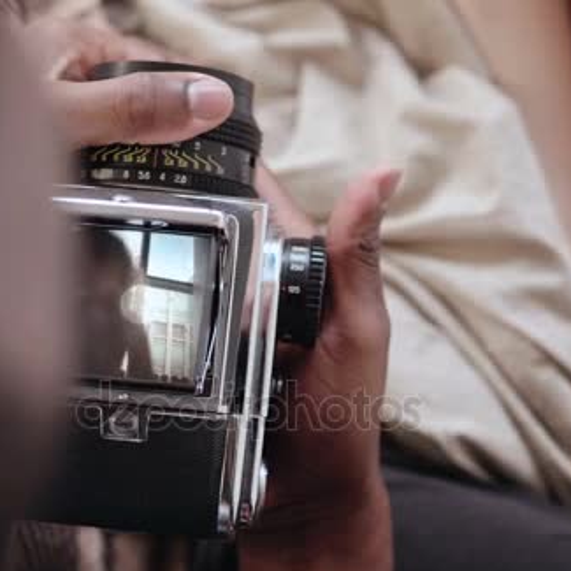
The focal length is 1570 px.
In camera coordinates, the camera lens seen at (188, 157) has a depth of 0.534 m.
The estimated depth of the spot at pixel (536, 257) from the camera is 0.714 m.
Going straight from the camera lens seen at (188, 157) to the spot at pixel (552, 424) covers 0.257 m.
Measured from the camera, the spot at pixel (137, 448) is 0.524 m away.
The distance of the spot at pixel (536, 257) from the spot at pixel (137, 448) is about 0.263 m.
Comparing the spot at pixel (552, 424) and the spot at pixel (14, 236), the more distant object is the spot at pixel (552, 424).
